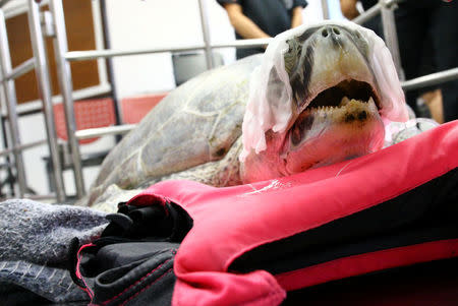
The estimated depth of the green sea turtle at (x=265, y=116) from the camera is 1009 mm.
